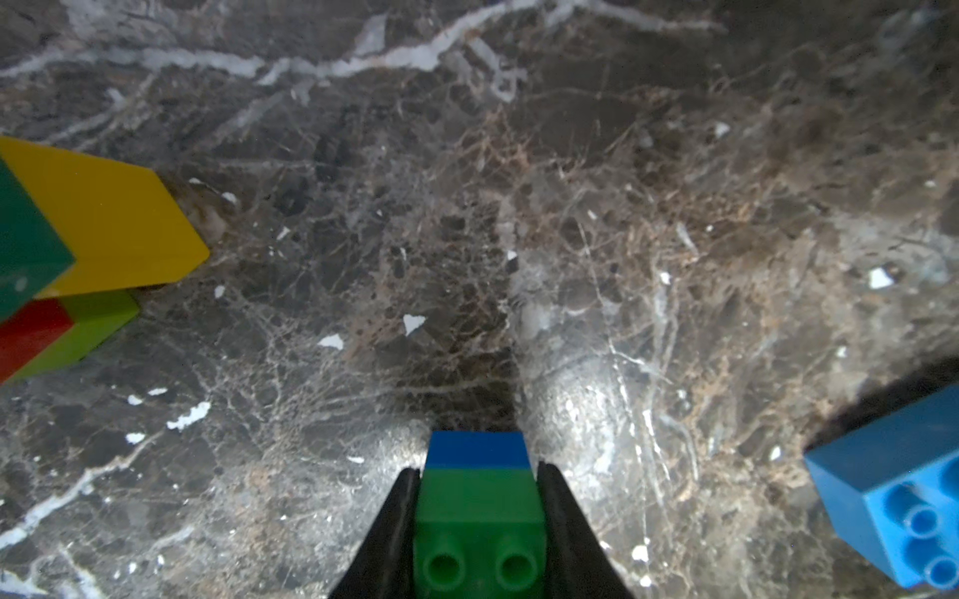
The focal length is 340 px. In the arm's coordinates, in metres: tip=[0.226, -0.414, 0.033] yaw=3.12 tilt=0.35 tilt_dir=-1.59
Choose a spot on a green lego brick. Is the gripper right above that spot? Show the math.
Green lego brick: pixel (481, 520)
Where the gripper would land: (471, 480)
Error right in the picture ≈ 0.002 m
Error up in the picture ≈ 0.007 m, after correcting for the viewing angle (in raw pixels, the point is below the landing spot)
Picture right, in the arm's axes = (cos(yaw), sin(yaw)) = (cos(3.12), sin(3.12)) = (-1.000, 0.022)
Picture up, in the arm's axes = (-sin(yaw), cos(yaw)) = (-0.022, -1.000)
Move = error right * picture right + error up * picture up = 0.002 * (-1.000, 0.022) + 0.007 * (-0.022, -1.000) = (-0.002, -0.007) m
Goal = tip + move = (0.226, -0.414) + (-0.002, -0.007) = (0.224, -0.421) m
Distance to move = sqrt((-0.002)^2 + (-0.007)^2) = 0.007 m
Lined up (within 0.02 m)? 0.007 < 0.02, so yes
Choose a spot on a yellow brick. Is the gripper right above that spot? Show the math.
Yellow brick: pixel (108, 206)
Where the gripper would land: (471, 480)
Error right in the picture ≈ -0.096 m
Error up in the picture ≈ 0.071 m
Picture right, in the arm's axes = (cos(yaw), sin(yaw)) = (cos(3.12), sin(3.12)) = (-1.000, 0.022)
Picture up, in the arm's axes = (-sin(yaw), cos(yaw)) = (-0.022, -1.000)
Move = error right * picture right + error up * picture up = -0.096 * (-1.000, 0.022) + 0.071 * (-0.022, -1.000) = (0.094, -0.073) m
Goal = tip + move = (0.226, -0.414) + (0.094, -0.073) = (0.320, -0.487) m
Distance to move = sqrt(0.094^2 + (-0.073)^2) = 0.119 m
Lined up (within 0.02 m)? 0.119 >= 0.02, so no
